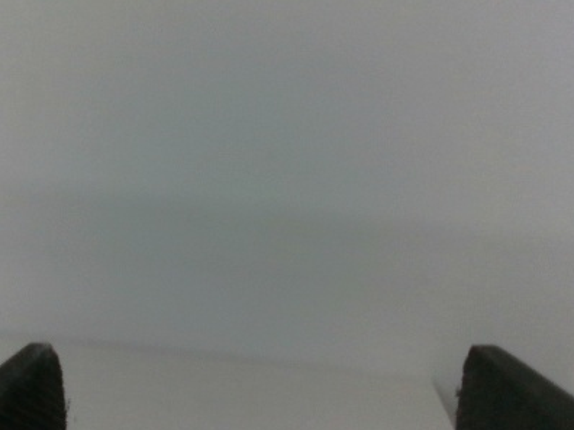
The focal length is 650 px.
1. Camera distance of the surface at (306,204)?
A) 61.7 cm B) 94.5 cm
A) 61.7 cm
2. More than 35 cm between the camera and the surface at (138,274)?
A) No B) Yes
B) Yes
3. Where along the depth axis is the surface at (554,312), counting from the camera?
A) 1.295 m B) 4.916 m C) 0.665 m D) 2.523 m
C) 0.665 m
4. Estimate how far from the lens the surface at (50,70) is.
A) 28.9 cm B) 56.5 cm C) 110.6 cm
B) 56.5 cm
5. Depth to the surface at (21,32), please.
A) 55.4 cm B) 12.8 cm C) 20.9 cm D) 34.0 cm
A) 55.4 cm
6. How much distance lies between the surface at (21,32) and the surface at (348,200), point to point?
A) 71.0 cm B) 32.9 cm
B) 32.9 cm
